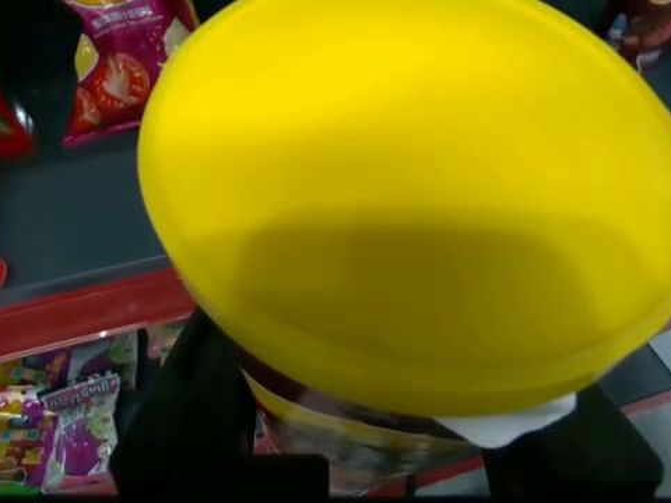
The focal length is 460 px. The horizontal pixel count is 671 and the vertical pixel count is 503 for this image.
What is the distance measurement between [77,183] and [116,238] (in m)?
0.084

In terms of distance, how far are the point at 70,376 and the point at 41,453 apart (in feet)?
0.376

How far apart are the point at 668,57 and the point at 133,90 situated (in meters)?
0.525

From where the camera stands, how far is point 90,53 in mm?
381

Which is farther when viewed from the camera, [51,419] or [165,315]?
[51,419]

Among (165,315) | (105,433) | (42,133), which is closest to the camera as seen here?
(165,315)

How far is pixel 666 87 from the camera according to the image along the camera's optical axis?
443mm

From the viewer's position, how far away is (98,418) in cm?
63.0

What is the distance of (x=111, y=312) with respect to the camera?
0.307 m

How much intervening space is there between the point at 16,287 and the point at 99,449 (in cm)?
41.6

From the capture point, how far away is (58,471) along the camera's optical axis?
0.601m

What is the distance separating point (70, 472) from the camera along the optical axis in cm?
60.0

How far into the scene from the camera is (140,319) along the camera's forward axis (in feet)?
1.030

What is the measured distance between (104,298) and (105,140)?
0.176 metres

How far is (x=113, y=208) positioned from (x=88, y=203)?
0.024 m

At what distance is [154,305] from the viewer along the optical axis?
31.2cm

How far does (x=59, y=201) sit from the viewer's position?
1.163 feet

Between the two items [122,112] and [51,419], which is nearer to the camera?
[122,112]

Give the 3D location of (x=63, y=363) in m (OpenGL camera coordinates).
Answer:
(-0.432, -0.179, -0.708)

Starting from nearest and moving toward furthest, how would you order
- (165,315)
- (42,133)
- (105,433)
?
(165,315), (42,133), (105,433)

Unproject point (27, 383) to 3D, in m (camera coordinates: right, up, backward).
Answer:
(-0.475, -0.204, -0.684)

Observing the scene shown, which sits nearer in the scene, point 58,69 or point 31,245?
point 31,245

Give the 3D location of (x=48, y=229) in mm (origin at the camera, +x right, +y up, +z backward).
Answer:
(-214, 16, -333)
